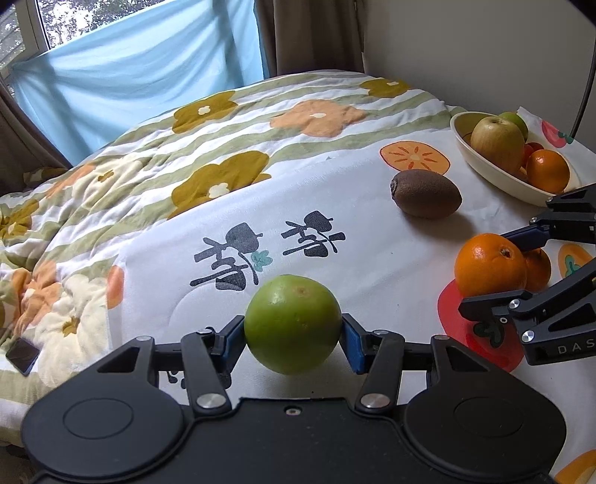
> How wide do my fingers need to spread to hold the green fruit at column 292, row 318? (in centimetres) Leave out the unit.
4.5
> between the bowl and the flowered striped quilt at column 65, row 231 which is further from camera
flowered striped quilt
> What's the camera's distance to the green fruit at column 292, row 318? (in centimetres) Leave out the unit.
11.8
